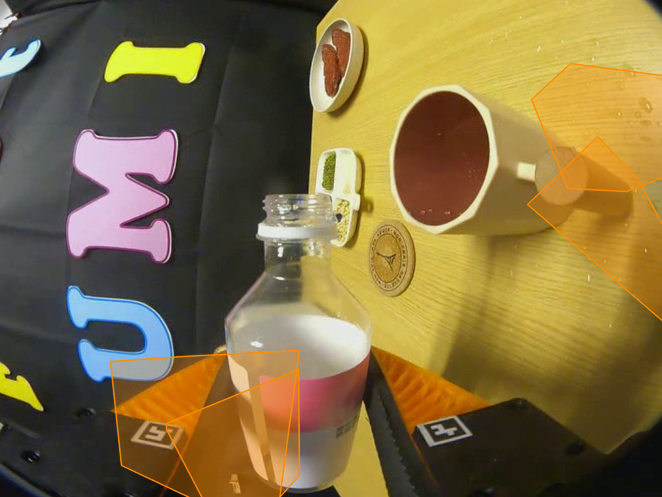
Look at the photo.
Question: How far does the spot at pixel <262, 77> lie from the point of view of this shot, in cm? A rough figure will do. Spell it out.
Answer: sixty-six centimetres

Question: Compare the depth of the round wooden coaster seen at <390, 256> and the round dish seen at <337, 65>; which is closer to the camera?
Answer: the round wooden coaster

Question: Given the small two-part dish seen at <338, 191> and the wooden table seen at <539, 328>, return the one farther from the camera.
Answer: the small two-part dish

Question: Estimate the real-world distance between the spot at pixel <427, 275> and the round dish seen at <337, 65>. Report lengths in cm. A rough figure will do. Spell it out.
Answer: forty-seven centimetres

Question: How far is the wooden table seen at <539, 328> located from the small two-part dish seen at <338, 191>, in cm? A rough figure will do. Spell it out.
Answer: thirty-six centimetres

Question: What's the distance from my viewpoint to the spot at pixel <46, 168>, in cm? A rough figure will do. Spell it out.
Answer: forty-nine centimetres

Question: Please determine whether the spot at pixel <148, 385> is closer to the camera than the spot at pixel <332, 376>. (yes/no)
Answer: no

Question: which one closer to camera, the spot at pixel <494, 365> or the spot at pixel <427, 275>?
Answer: the spot at pixel <494, 365>

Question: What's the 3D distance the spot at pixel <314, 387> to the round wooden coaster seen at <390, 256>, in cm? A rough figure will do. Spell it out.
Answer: twenty-six centimetres

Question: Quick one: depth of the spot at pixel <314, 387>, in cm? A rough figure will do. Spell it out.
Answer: ten centimetres

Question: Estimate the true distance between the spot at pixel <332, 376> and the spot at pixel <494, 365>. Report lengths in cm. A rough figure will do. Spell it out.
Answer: eighteen centimetres

